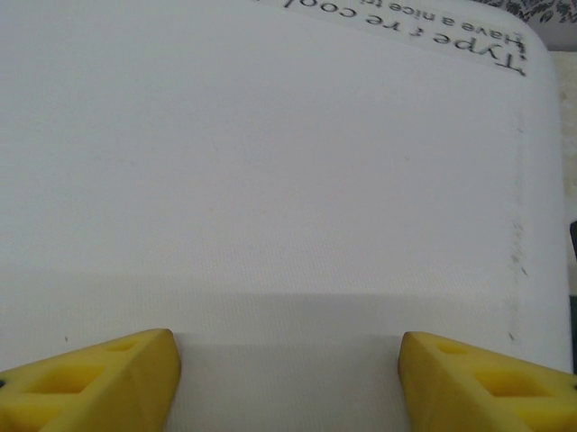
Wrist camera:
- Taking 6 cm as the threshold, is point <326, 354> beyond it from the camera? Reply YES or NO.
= YES
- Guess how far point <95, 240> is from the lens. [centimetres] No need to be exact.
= 12
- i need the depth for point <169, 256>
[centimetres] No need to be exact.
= 12
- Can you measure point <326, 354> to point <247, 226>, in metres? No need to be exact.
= 0.05
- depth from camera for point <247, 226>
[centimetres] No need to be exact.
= 12
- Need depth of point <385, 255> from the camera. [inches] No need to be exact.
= 5
